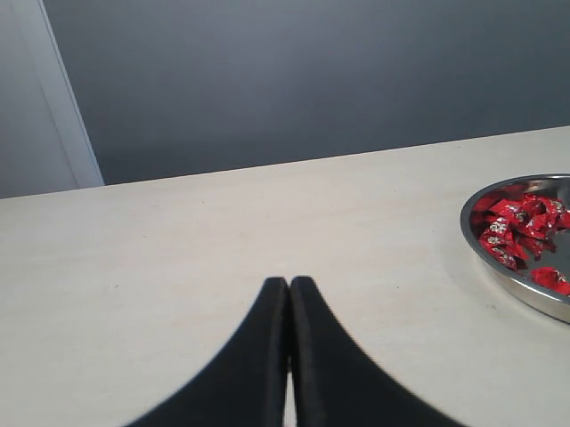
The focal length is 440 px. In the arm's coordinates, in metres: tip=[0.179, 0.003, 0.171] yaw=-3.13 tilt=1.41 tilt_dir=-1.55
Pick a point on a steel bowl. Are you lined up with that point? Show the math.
Steel bowl: pixel (545, 300)
Where the gripper would land, going straight down: below the image
Error right in the image ≈ 0.198 m
Error up in the image ≈ 0.177 m
Image right, in the arm's axes = (cos(yaw), sin(yaw)) = (cos(-3.13), sin(-3.13)) = (-1.000, -0.012)
Image up, in the arm's axes = (-sin(yaw), cos(yaw)) = (0.012, -1.000)
Move = error right · image right + error up · image up = 0.198 · (-1.000, -0.012) + 0.177 · (0.012, -1.000) = (-0.196, -0.179) m
New position = tip + move = (0.179, 0.003) + (-0.196, -0.179) = (-0.017, -0.176) m
Distance to move = √((-0.196)² + (-0.179)²) = 0.265 m
Lined up (within 0.02 m)? 0.265 ≥ 0.02, so no
